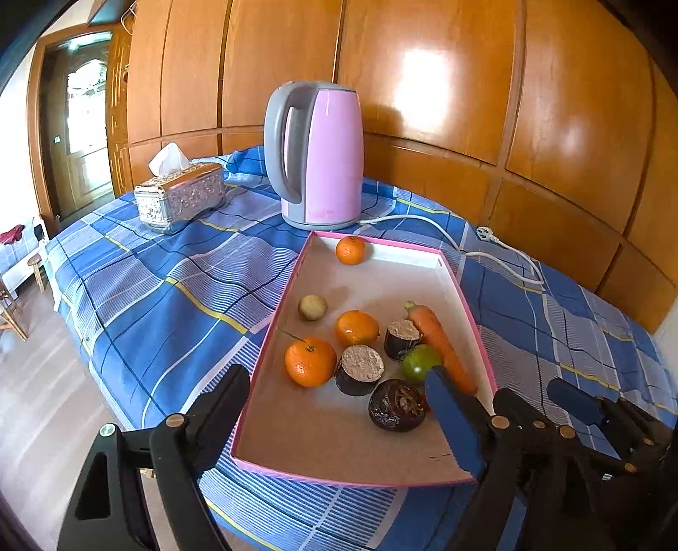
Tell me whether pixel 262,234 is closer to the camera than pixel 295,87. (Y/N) N
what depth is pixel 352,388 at 0.184 m
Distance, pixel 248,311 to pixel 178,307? 0.083 m
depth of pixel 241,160 0.624 m
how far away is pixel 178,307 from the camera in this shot 0.242 m
